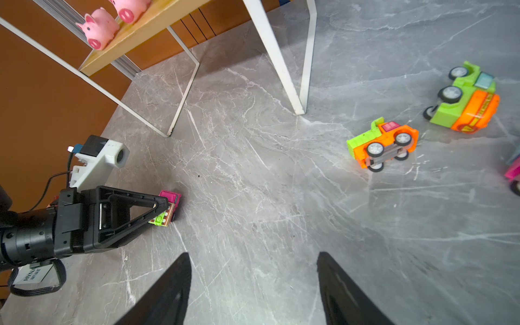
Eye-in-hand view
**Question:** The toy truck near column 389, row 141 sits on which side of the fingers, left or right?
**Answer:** right

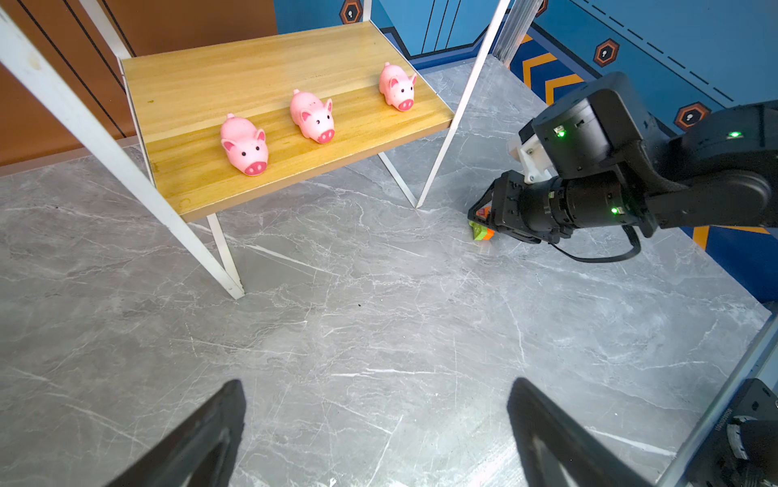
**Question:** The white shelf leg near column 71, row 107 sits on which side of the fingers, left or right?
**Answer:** left

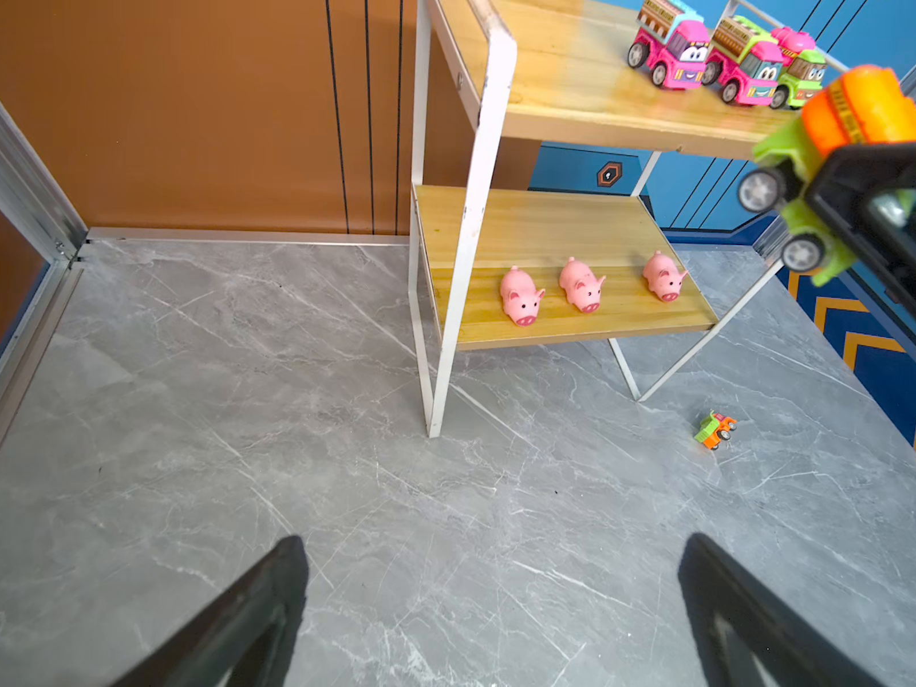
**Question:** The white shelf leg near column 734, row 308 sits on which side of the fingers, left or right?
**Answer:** right

